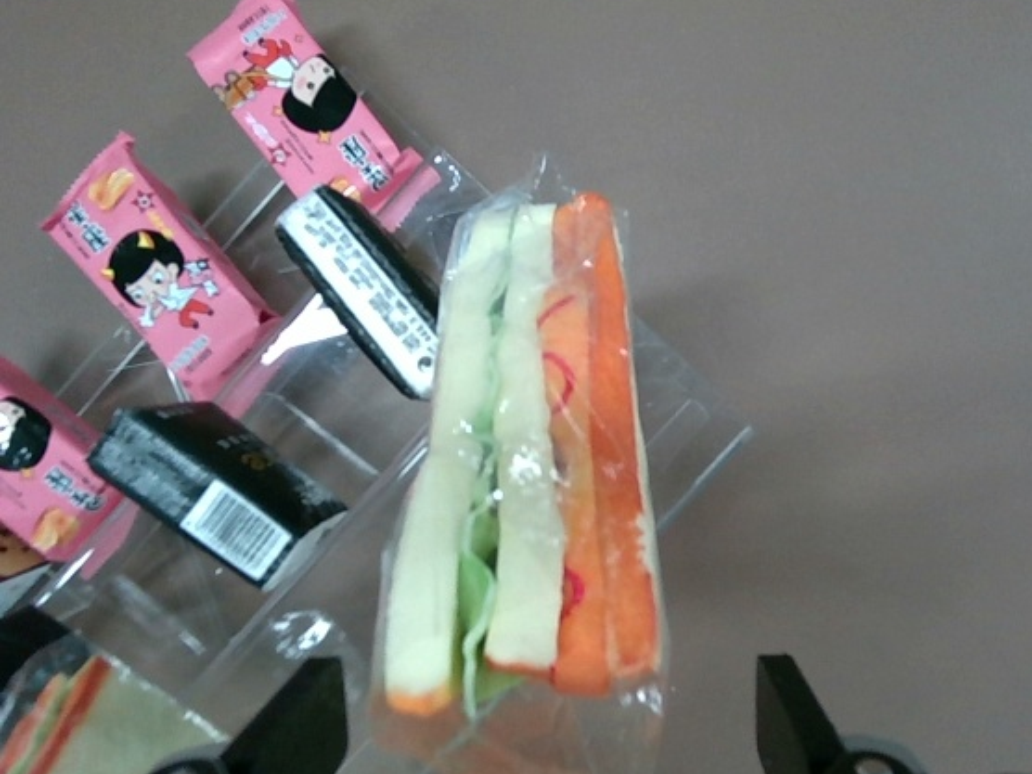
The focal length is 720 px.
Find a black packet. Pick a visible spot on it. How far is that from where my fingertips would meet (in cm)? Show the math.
Where the fingertips would meet: pixel (557, 664), depth ≈ 15.5 cm
Black packet: pixel (182, 459), depth ≈ 24.3 cm
Forward = object depth - fingertip depth = 24.3 - 15.5 = 8.8 cm
Right of the fingertips ≈ -13.4 cm
Down from the fingertips ≈ -3.9 cm
Straight-line distance = √(forward² + right² + down²) = √(8.8² + (-13.4)² + (-3.9)²) = 16.5 cm
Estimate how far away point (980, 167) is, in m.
0.373
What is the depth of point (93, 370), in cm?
38.2
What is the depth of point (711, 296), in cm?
37.9
